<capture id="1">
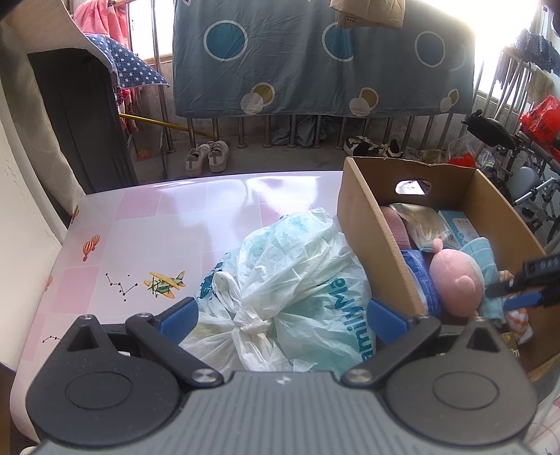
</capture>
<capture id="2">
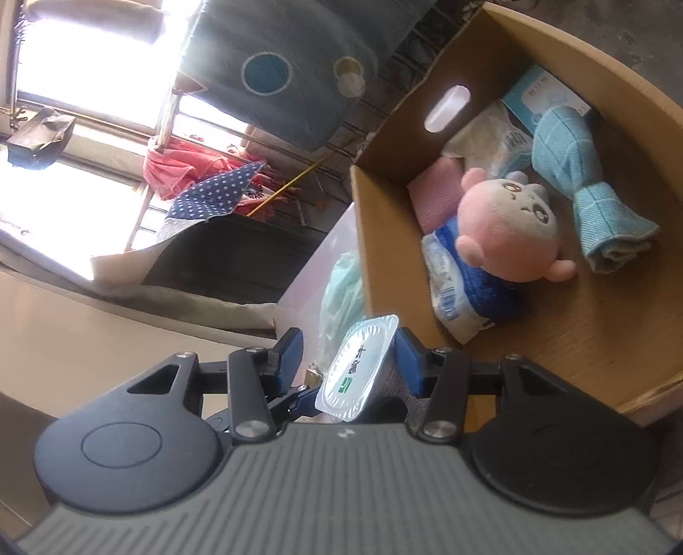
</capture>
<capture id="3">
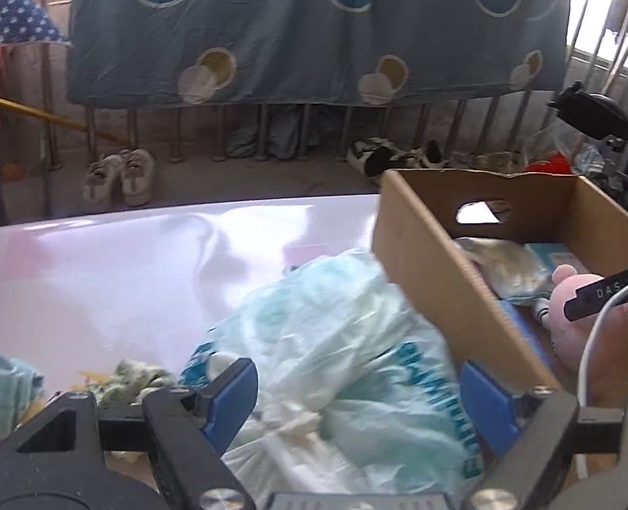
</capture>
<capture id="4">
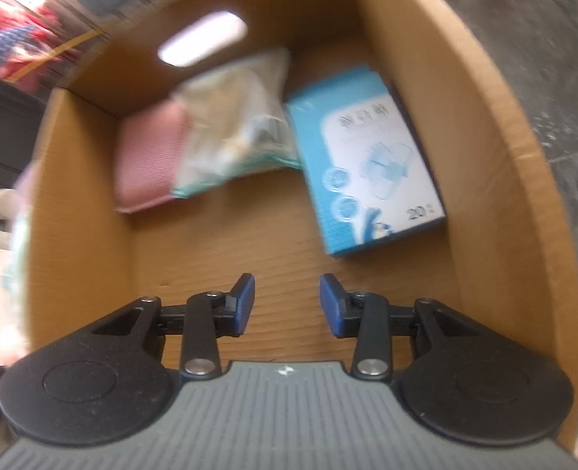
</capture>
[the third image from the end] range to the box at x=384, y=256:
34 cm.
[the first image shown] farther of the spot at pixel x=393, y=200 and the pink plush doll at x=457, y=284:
The spot at pixel x=393, y=200.
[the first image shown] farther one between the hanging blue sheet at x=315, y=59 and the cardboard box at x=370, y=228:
The hanging blue sheet.
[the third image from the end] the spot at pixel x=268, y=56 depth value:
111 cm.
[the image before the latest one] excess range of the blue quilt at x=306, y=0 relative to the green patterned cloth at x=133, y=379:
90 cm.
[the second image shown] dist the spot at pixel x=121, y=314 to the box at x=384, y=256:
69 cm.
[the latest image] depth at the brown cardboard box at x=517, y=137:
7 cm.
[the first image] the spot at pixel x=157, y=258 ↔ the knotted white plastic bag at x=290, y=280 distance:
25 cm.
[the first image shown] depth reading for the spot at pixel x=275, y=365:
21 cm.
